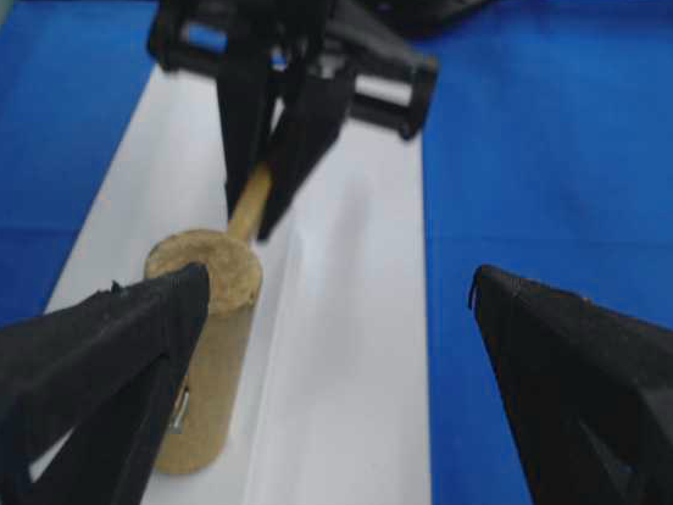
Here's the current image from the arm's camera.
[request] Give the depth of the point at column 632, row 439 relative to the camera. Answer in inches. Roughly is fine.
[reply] Roughly 4 in
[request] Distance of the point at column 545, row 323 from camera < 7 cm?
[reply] No
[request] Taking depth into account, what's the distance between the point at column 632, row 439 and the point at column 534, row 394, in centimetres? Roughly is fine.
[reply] Roughly 5 cm
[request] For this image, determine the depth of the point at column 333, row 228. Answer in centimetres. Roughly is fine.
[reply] Roughly 51 cm
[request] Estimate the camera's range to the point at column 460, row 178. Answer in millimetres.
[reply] Roughly 551 mm
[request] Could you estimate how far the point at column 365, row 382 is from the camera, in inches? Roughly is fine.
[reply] Roughly 16 in
